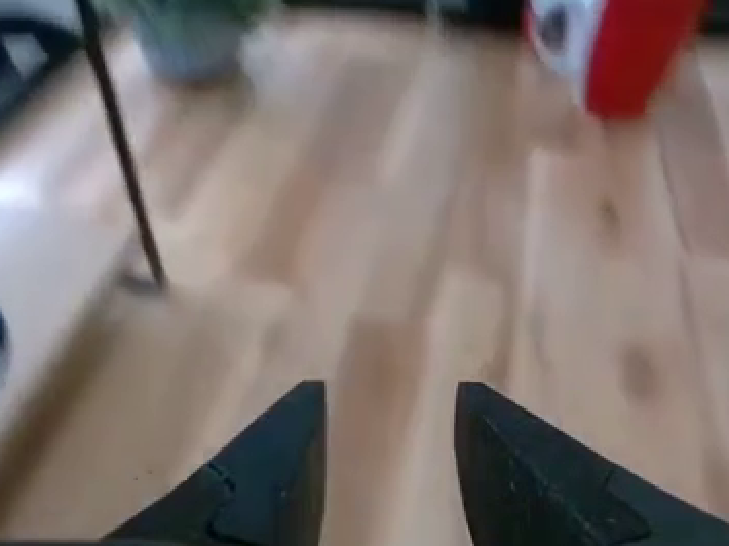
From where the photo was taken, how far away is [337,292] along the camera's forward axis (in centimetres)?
38.7

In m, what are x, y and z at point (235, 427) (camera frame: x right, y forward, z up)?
(-0.063, 0.320, -0.076)

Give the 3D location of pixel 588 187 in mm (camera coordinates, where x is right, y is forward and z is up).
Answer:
(151, 456, 57)

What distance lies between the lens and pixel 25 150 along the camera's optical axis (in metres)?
0.501

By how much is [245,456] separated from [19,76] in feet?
1.910

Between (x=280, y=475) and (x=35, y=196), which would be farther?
(x=35, y=196)

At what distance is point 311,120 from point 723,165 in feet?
0.988

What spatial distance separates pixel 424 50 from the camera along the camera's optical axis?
24.08 inches

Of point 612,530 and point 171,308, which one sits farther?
point 171,308

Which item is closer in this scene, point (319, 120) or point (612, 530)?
point (612, 530)

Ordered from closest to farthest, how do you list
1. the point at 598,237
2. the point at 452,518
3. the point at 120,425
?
1. the point at 452,518
2. the point at 120,425
3. the point at 598,237

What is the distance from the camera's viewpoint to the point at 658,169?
0.471 m

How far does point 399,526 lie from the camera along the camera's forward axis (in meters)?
0.283

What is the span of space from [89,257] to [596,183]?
32.8 centimetres

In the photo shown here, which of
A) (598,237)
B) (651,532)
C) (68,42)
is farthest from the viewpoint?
(68,42)

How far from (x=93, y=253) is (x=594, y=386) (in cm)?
26.7

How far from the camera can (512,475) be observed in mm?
80

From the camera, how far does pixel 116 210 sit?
44.7cm

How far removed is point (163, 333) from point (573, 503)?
1.072 feet

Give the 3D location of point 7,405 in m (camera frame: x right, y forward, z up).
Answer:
(-0.153, 0.276, -0.057)

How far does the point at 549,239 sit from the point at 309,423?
1.173 feet

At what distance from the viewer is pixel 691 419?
0.321 m

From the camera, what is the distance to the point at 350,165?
482 mm
